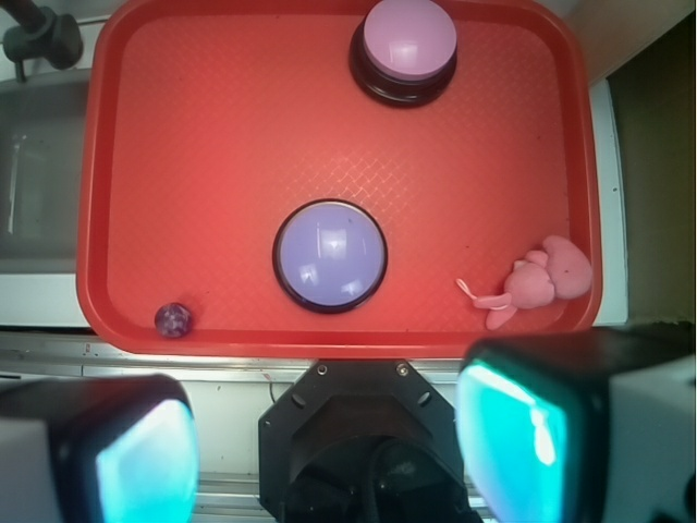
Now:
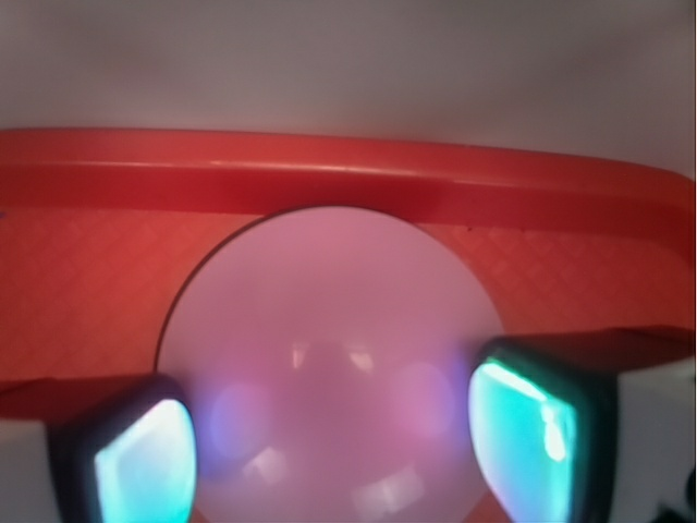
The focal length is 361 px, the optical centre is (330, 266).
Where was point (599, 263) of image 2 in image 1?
[496, 32]
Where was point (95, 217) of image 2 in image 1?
[316, 16]
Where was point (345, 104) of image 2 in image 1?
out of view
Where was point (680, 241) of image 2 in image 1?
[530, 24]
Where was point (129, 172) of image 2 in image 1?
out of view
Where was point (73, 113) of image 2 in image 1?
out of view
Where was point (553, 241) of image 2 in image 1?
[478, 24]
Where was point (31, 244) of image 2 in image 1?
[293, 25]
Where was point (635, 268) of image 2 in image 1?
[511, 34]
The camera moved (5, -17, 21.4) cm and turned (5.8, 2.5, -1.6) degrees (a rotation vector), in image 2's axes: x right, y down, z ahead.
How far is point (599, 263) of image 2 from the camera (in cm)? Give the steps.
In image 1: (496, 32)
Lens distortion: too large to triangulate
Estimated depth ≈ 11.1 cm
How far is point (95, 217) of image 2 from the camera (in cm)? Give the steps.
In image 1: (316, 16)
Lens distortion: too large to triangulate
Estimated depth ≈ 10.4 cm
